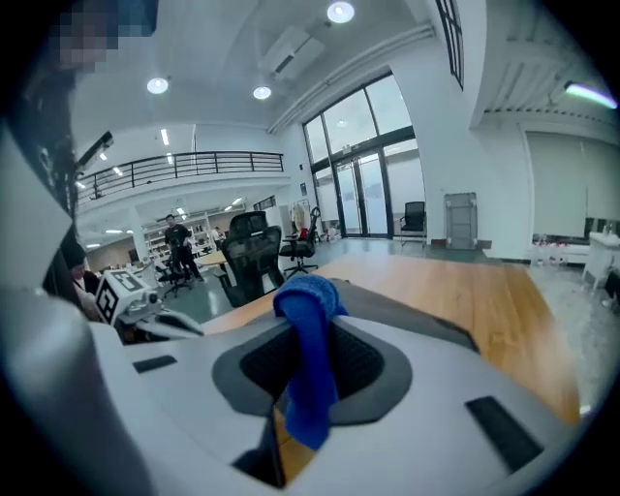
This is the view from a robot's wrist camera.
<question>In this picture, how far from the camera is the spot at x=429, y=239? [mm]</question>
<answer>I'd estimate 2782 mm.</answer>
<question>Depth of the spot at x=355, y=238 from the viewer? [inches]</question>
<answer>Estimated at 182.4 in.</answer>
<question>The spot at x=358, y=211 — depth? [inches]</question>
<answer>About 170.6 in from the camera.</answer>
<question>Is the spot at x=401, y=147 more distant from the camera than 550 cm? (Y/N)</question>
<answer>N</answer>
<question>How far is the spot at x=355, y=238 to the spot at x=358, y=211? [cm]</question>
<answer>Estimated: 88.5 cm.</answer>
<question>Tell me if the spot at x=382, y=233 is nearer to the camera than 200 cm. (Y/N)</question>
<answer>N</answer>
